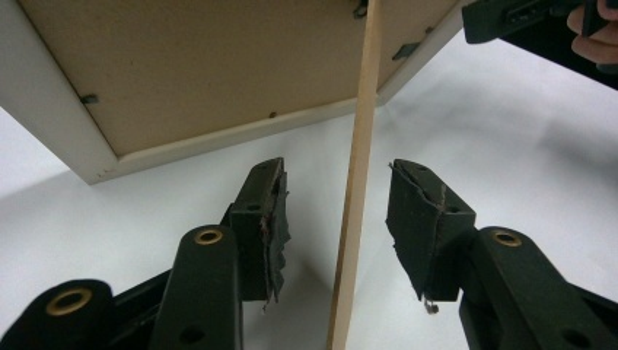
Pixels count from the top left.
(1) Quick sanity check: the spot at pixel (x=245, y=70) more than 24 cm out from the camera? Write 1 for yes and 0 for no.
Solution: 0
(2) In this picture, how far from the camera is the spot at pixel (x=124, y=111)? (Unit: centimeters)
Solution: 16.2 cm or so.
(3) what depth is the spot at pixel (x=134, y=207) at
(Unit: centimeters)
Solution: Depth: 20.0 cm.
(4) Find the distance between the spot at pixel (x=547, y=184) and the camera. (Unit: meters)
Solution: Approximately 0.269 m.
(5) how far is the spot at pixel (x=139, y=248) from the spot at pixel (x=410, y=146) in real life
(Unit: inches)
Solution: approx 8.6 in
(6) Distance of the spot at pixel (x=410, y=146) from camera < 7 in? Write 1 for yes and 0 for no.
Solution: 0
